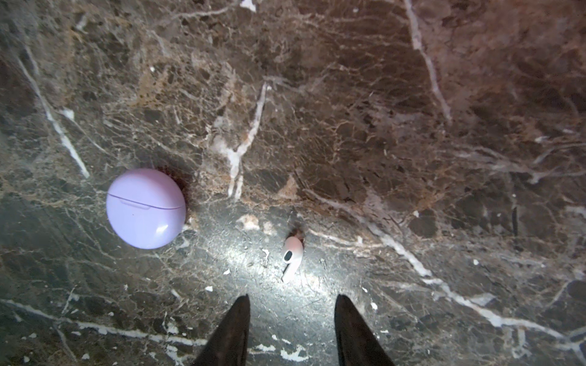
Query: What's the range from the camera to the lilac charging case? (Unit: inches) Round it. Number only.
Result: 5
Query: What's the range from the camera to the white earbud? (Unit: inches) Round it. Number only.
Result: 5
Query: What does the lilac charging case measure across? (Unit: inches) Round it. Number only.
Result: 2
